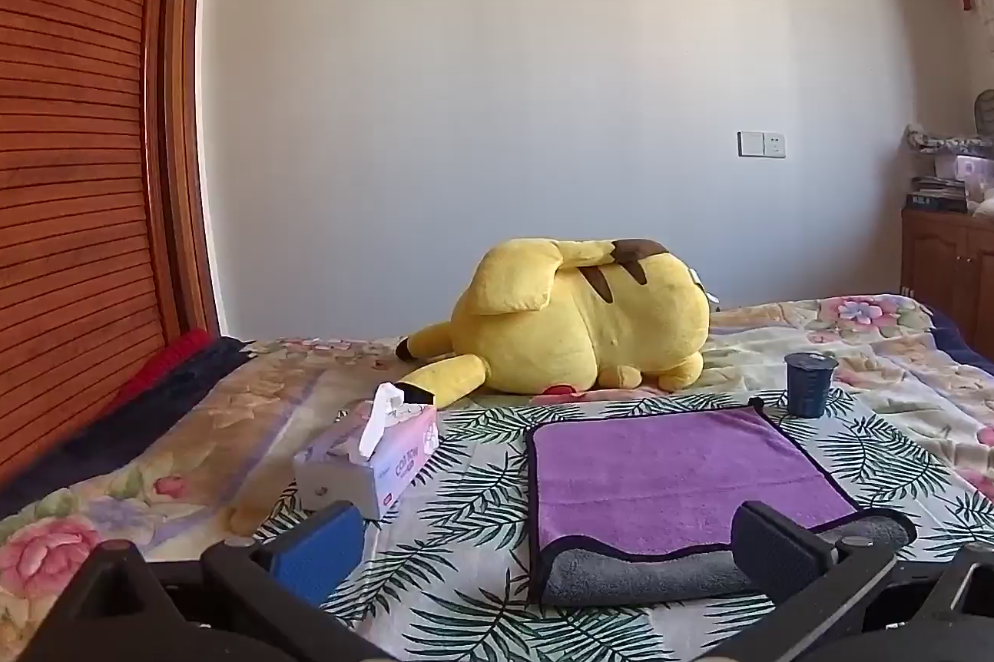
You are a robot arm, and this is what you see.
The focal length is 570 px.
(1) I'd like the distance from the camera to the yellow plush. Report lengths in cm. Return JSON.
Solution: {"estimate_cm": 78.3}
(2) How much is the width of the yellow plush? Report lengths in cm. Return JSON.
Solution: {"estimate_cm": 20.6}
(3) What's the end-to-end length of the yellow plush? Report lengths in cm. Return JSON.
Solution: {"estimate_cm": 44.1}
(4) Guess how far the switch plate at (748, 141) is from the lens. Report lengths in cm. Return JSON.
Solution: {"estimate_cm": 164.0}
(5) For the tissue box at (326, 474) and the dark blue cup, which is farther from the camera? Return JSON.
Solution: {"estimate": "dark blue cup"}
